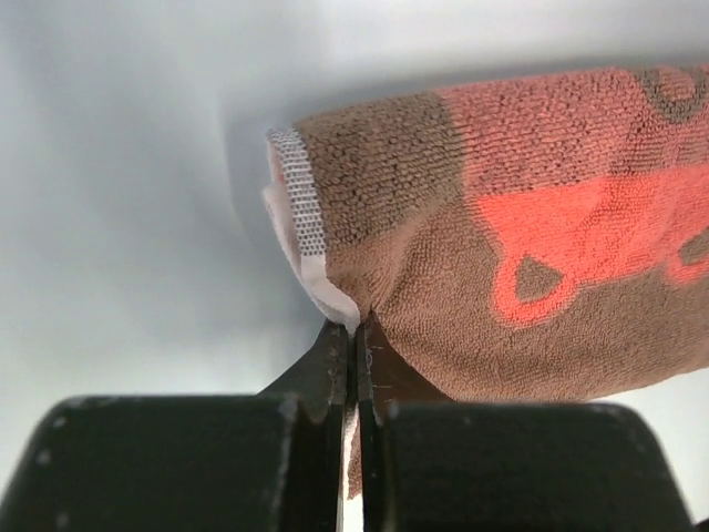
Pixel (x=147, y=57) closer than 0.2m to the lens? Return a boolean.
True

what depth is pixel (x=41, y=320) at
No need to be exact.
0.12m

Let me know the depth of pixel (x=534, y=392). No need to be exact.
0.17m

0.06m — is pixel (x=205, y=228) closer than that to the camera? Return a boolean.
False

